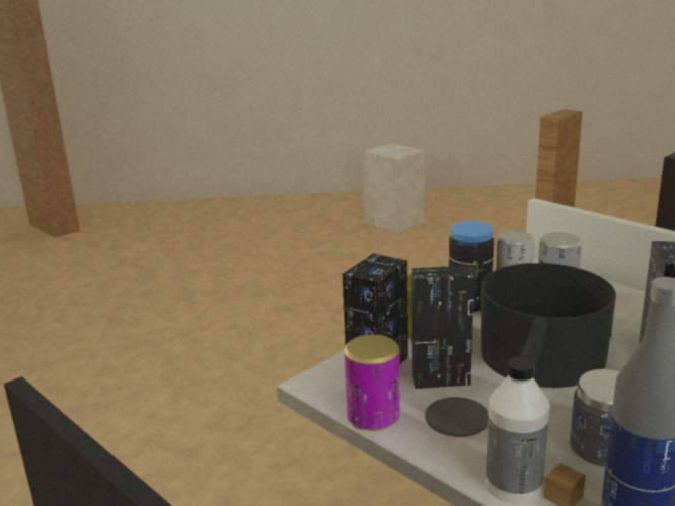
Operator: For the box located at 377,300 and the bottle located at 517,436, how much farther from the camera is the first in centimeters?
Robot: 23.4
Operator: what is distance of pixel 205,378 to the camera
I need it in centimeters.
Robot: 267.3
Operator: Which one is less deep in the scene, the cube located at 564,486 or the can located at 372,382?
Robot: cube
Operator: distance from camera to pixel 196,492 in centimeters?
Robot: 211.8
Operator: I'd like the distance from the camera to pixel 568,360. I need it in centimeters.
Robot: 106.1
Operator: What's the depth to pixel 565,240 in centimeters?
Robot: 131.5
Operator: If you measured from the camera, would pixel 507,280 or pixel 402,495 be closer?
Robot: pixel 507,280
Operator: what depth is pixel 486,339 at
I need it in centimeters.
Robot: 113.3
